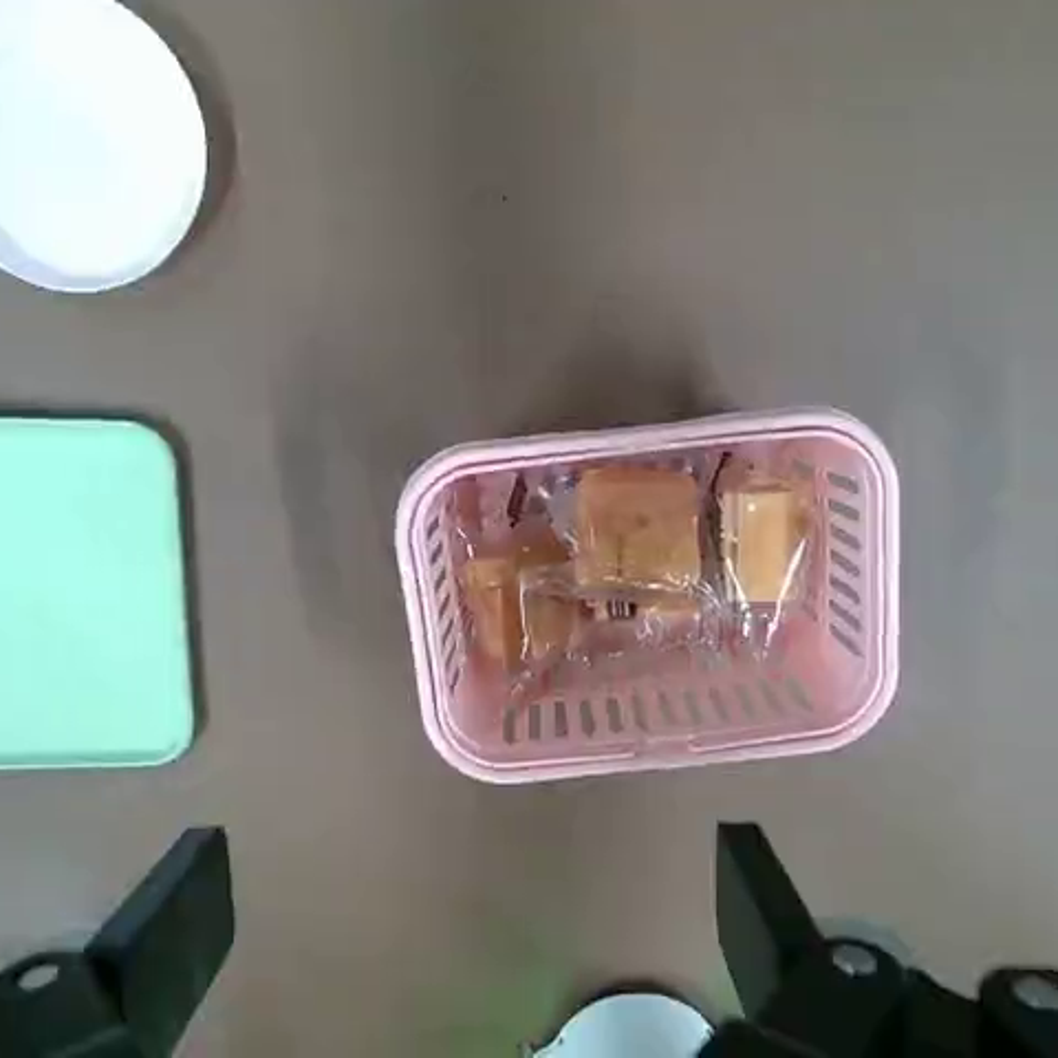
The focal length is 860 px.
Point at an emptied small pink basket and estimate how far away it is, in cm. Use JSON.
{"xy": [717, 706], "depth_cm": 53.4}
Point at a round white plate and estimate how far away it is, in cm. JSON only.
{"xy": [62, 131], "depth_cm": 55.7}
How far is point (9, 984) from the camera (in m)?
0.097
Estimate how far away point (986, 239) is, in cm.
56.5
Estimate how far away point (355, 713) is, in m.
0.656
